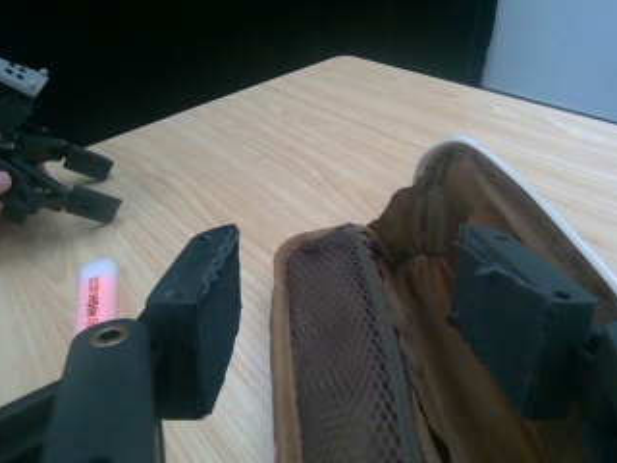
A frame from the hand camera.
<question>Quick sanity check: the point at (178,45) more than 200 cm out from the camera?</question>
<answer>No.</answer>
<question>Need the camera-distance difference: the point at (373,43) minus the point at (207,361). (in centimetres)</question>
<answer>115.2</answer>
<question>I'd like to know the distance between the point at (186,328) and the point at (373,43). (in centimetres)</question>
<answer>130.6</answer>
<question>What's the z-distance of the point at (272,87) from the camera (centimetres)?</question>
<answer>58.9</answer>
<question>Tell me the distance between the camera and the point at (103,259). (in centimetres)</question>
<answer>33.0</answer>
